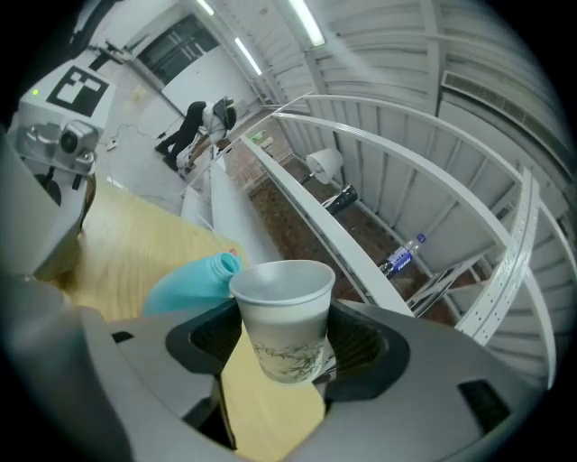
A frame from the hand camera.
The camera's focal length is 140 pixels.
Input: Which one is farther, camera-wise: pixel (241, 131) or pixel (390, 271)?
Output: pixel (241, 131)
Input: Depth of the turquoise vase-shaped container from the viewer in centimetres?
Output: around 10 centimetres
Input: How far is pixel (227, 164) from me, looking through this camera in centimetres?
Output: around 275 centimetres
